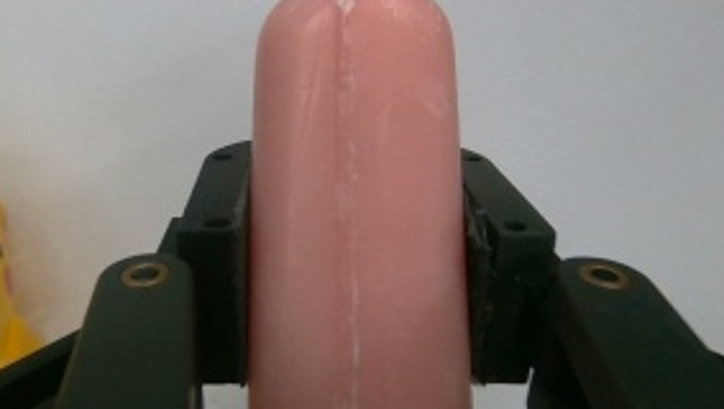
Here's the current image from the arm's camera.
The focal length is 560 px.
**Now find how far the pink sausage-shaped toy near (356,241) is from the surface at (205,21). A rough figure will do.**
22 centimeters.

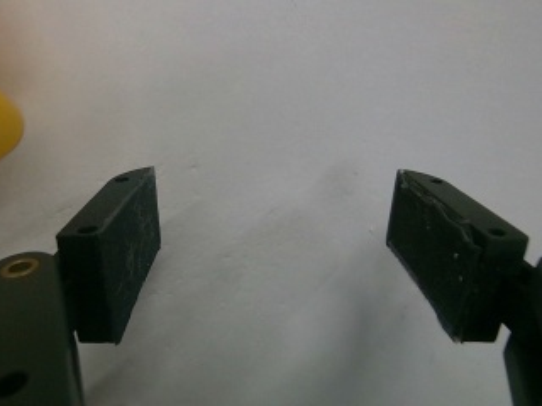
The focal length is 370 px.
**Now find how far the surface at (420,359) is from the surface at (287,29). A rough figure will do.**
13 centimeters.

